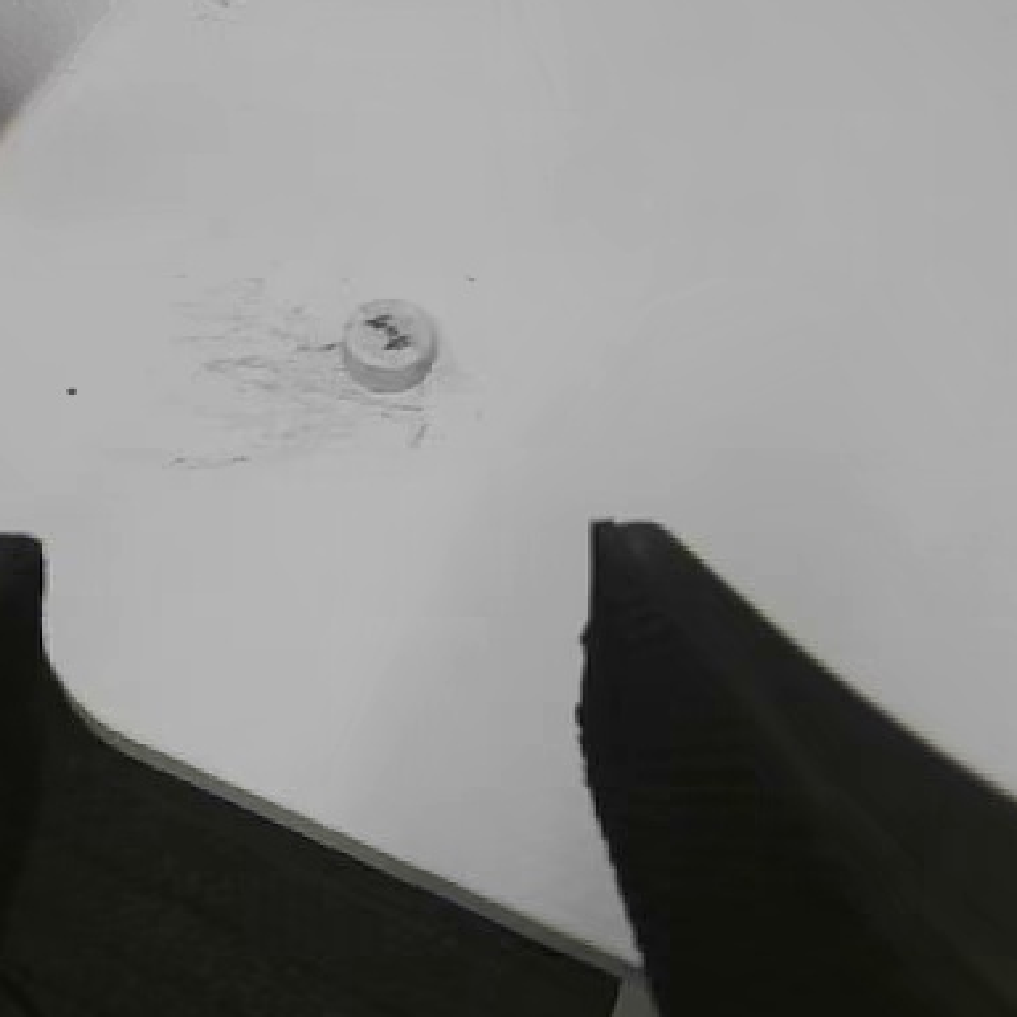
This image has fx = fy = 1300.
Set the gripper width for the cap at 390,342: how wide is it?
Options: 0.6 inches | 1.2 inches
1.2 inches
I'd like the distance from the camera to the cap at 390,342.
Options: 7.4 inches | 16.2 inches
16.2 inches
